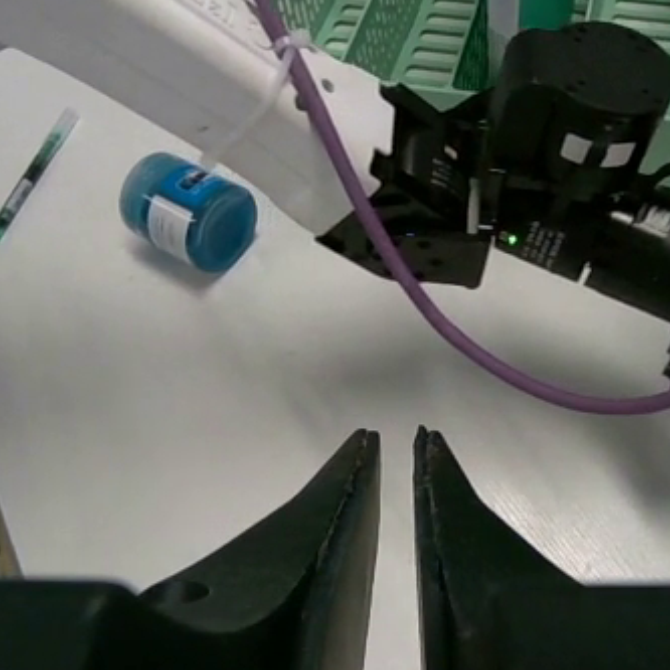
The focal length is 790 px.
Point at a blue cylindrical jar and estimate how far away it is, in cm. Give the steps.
Pixel: (196, 214)
Endpoints: (125, 180), (249, 242)
Size in pixels = √((249 − 125)² + (242 − 180)²) = 139 px
True size ≈ 9.3 cm
Distance = focal length × true size ÷ size in pixels = 790 × 9.3 ÷ 139 = 52.9 cm
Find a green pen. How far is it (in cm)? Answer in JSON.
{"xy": [65, 123], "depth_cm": 66.5}
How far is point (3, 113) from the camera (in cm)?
67.9
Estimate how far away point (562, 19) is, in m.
0.58
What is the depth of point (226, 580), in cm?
7.9
